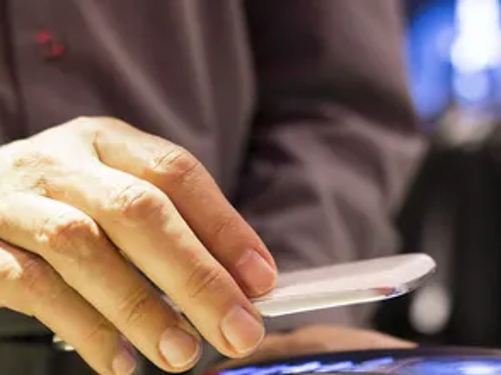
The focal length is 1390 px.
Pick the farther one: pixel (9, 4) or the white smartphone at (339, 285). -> pixel (9, 4)
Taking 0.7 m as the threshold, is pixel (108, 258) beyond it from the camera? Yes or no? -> no
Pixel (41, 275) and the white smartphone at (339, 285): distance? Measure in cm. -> 10.6 cm
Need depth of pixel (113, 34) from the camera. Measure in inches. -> 26.2 in
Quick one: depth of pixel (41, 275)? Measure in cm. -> 48.5 cm
